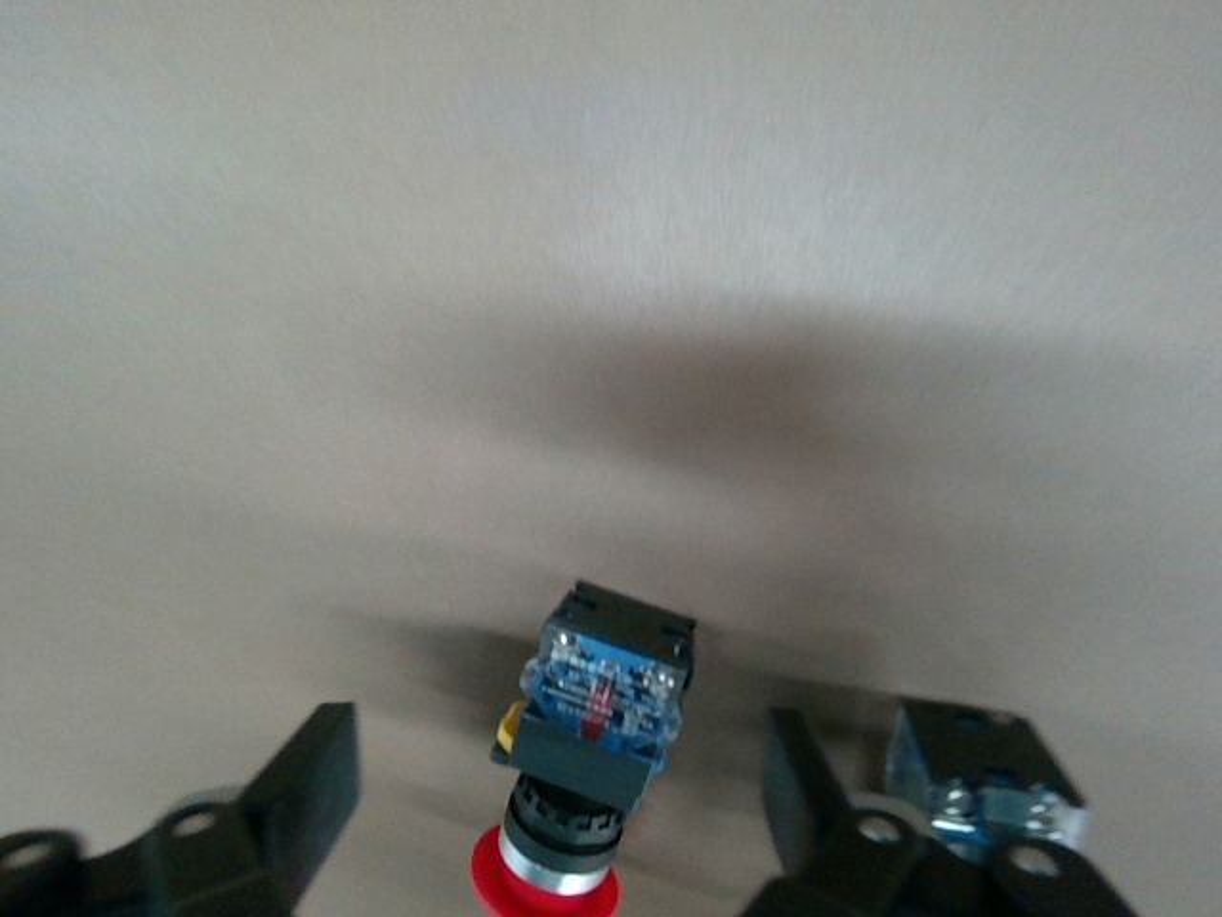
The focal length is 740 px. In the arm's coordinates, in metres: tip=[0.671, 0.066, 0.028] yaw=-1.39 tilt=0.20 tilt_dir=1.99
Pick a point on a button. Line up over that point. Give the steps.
Button: at (594, 738)
Spot straight below the gripper: (569, 724)
Error right in the image ≈ 0.006 m
Error up in the image ≈ -0.003 m
Image right, in the arm's axes = (cos(yaw), sin(yaw)) = (cos(-1.39), sin(-1.39)) = (0.180, -0.984)
Image up, in the arm's axes = (-sin(yaw), cos(yaw)) = (0.984, 0.180)
Move = error right × image right + error up × image up = 0.006 × (0.180, -0.984) + (-0.003) × (0.984, 0.180) = (-0.002, -0.006) m
Goal = tip + move = (0.671, 0.066) + (-0.002, -0.006) = (0.669, 0.060) m
Length of the move = √((-0.002)² + (-0.006)²) = 0.006 m
Lined up before moving (within 0.02 m)? 0.006 < 0.02, so yes
